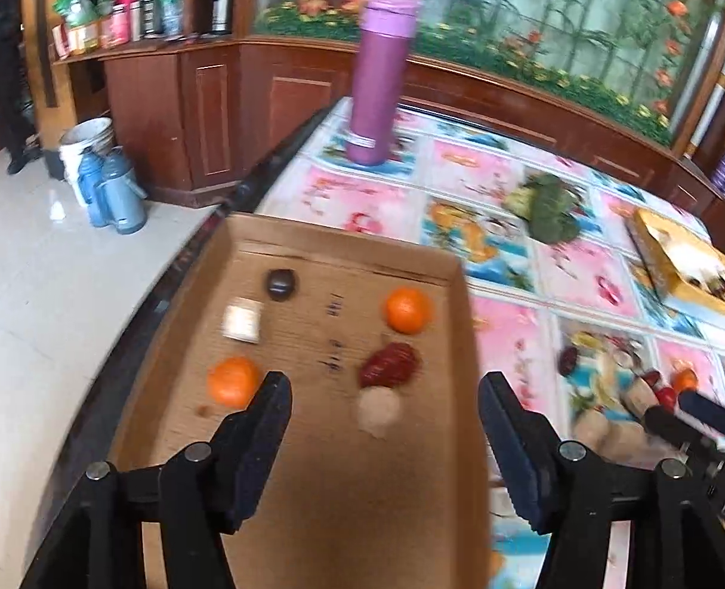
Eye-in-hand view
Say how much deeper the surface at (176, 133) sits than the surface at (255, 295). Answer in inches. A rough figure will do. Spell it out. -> Thirty-seven inches.
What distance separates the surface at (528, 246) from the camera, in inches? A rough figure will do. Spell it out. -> Fifteen inches.
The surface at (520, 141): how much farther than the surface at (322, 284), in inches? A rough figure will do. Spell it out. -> Ten inches.
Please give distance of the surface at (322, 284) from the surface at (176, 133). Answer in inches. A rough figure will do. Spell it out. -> Fifty-two inches.
